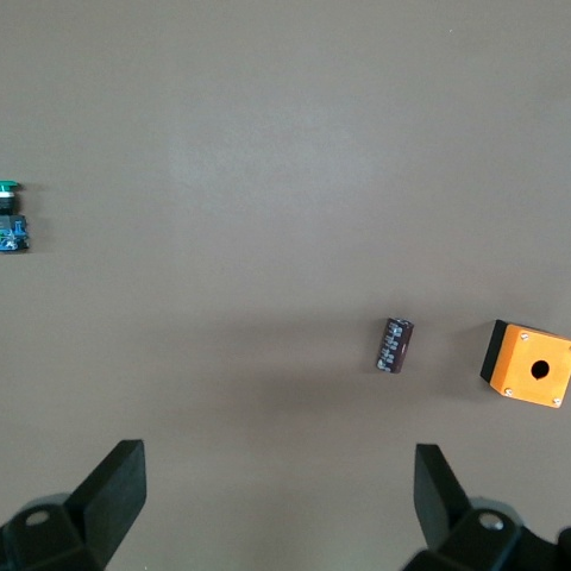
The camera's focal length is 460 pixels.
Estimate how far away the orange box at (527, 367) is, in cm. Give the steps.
Real size ≈ 8.1 cm
Opposite edges: (518, 398), (539, 330)
Size in the image = sqrt((539 - 518)^2 + (398 - 330)^2) = 71 px
Depth = focal length * real size / size in the image = 460 * 8.1 / 71 = 52.5 cm
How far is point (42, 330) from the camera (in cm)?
55.4
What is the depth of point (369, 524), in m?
0.605
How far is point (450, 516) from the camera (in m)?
0.113
